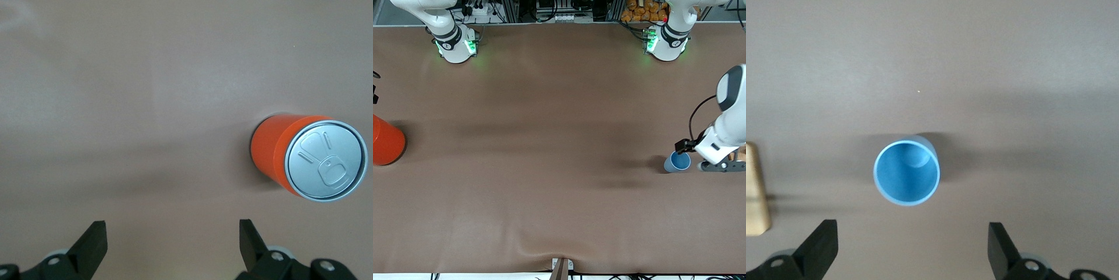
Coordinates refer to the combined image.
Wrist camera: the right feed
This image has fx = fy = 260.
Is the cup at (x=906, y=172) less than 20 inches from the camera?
yes

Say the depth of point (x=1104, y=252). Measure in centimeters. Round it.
Approximately 43 centimeters.

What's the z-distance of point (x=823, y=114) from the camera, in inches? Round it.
About 16 inches from the camera.

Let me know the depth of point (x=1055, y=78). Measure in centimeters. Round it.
About 38 centimeters.

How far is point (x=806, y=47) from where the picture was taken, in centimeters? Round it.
38 centimeters.

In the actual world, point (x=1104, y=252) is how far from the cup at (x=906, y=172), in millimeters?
About 359 millimeters.

